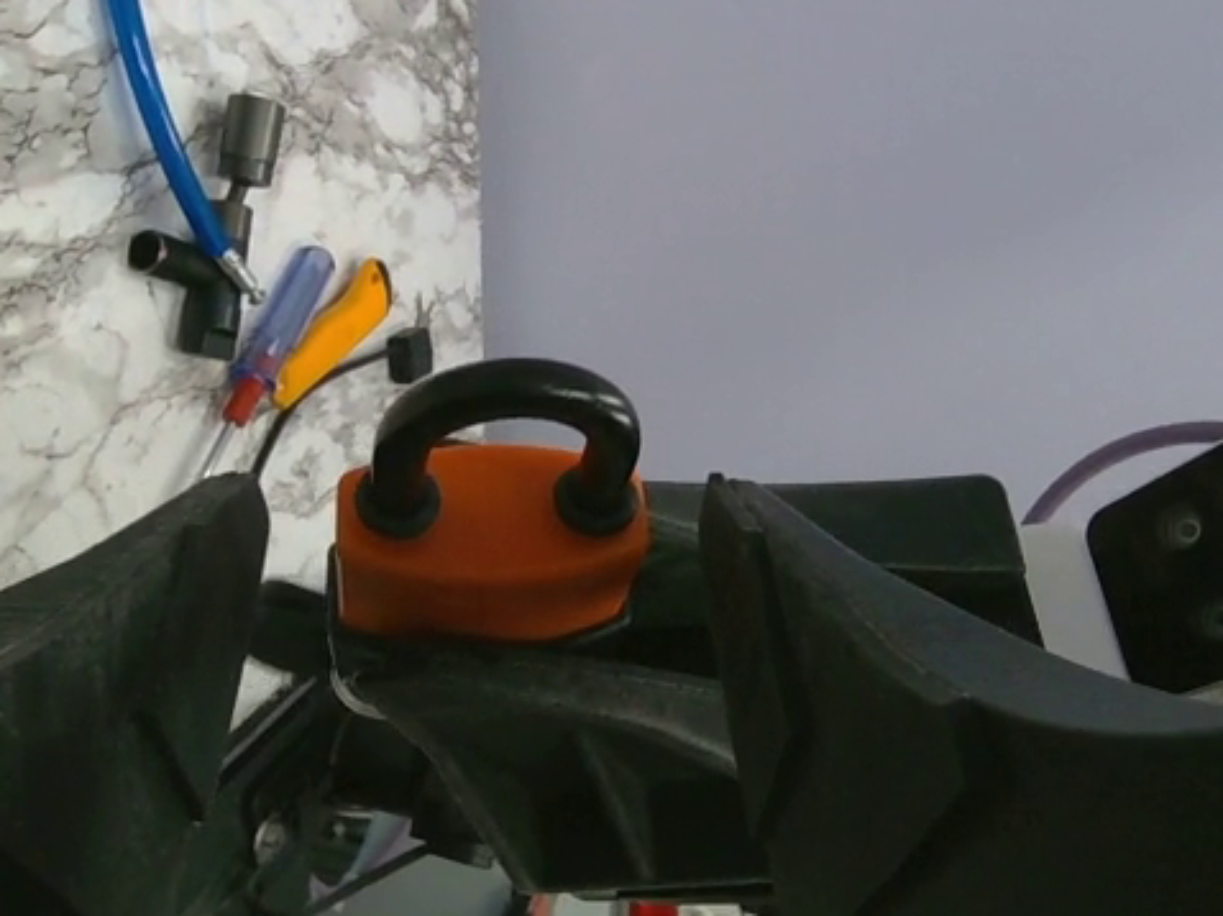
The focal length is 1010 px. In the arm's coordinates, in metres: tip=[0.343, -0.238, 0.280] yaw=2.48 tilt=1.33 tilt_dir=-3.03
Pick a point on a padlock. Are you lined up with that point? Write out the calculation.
Padlock: pixel (512, 543)
Spot straight below the gripper: (480, 497)
Offset right in the image ≈ -0.017 m, ignoring height (the point only appears right of the landing spot because of the viewpoint)
Offset up in the image ≈ -0.001 m
Image right, in the arm's axes = (cos(yaw), sin(yaw)) = (cos(2.48), sin(2.48)) = (-0.789, 0.614)
Image up, in the arm's axes = (-sin(yaw), cos(yaw)) = (-0.614, -0.789)
Move = offset right × image right + offset up × image up = -0.017 × (-0.789, 0.614) + (-0.001) × (-0.614, -0.789) = (0.014, -0.010) m
Goal = tip + move = (0.343, -0.238) + (0.014, -0.010) = (0.357, -0.248) m
Distance to move = √(0.014² + (-0.010)²) = 0.017 m
Lined up (within 0.02 m)? 0.017 < 0.02, so yes
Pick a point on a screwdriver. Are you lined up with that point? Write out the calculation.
Screwdriver: pixel (280, 321)
Spot straight below the gripper: (480, 497)
Offset right in the image ≈ 0.331 m, ignoring height (the point only appears left of the landing spot because of the viewpoint)
Offset up in the image ≈ -0.005 m, ignoring height (the point only appears above the landing spot because of the viewpoint)
Image right, in the arm's axes = (cos(yaw), sin(yaw)) = (cos(2.48), sin(2.48)) = (-0.789, 0.614)
Image up, in the arm's axes = (-sin(yaw), cos(yaw)) = (-0.614, -0.789)
Move = offset right × image right + offset up × image up = 0.331 × (-0.789, 0.614) + (-0.005) × (-0.614, -0.789) = (-0.258, 0.207) m
Goal = tip + move = (0.343, -0.238) + (-0.258, 0.207) = (0.085, -0.031) m
Distance to move = √((-0.258)² + 0.207²) = 0.331 m
Lined up (within 0.02 m)? 0.331 ≥ 0.02, so no
